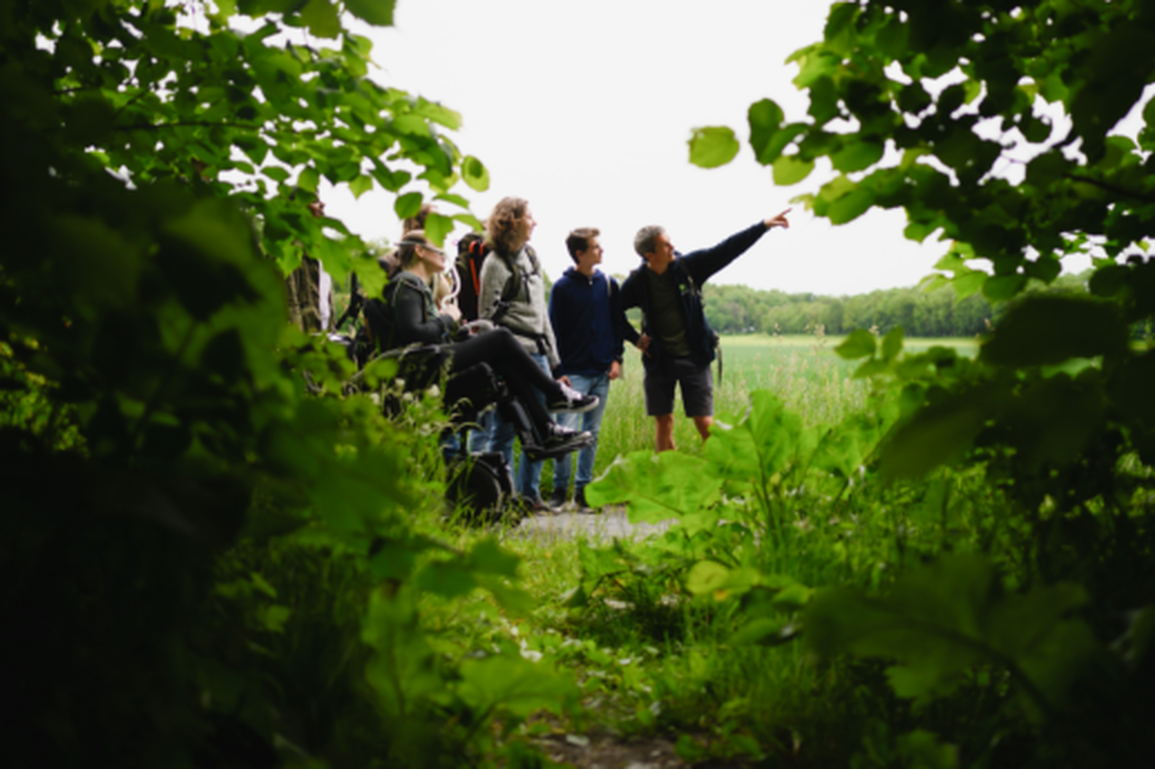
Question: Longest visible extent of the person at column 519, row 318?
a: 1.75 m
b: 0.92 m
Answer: a

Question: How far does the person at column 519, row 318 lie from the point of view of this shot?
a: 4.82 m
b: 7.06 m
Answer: a

